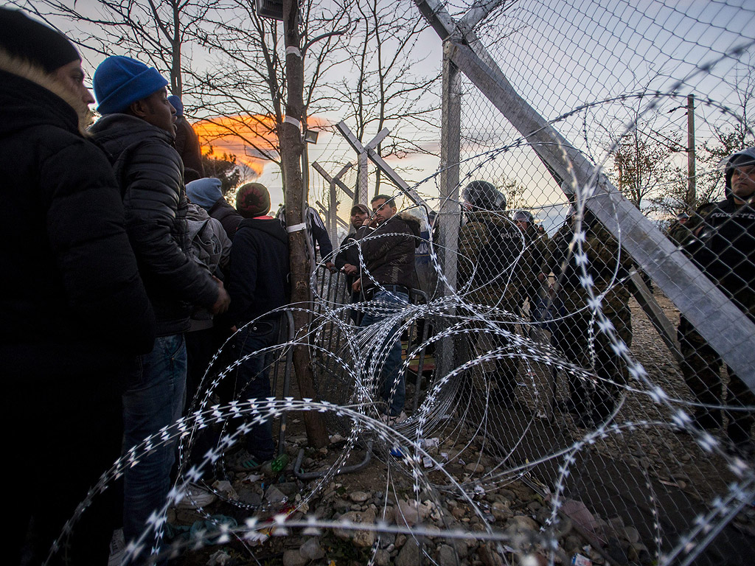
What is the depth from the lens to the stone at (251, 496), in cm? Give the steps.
Edges: (238, 494), (262, 494)
Real span across the line of sight: about 17.1 cm
Span in the image = 262 - 238 = 24 px
Focal length: about 380 px
Distance = focal length * real span / span in the image = 380 * 17.1 / 24 = 270.8 cm
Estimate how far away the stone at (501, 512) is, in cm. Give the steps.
Edges: (490, 511), (512, 511)
Real span across the line of sight: about 14.2 cm
Span in the image = 512 - 490 = 22 px
Distance = focal length * real span / span in the image = 380 * 14.2 / 22 = 245.3 cm
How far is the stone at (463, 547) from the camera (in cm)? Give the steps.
Edges: (450, 542), (474, 542)
Real span across the line of sight: about 14.2 cm
Span in the image = 474 - 450 = 24 px
Distance = focal length * real span / span in the image = 380 * 14.2 / 24 = 224.8 cm
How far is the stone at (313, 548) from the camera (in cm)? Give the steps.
Edges: (308, 539), (318, 559)
Real span across the line of sight: about 12.9 cm
Span in the image = sqrt((318 - 308)^2 + (559 - 539)^2) = 22 px
Distance = focal length * real span / span in the image = 380 * 12.9 / 22 = 222.8 cm
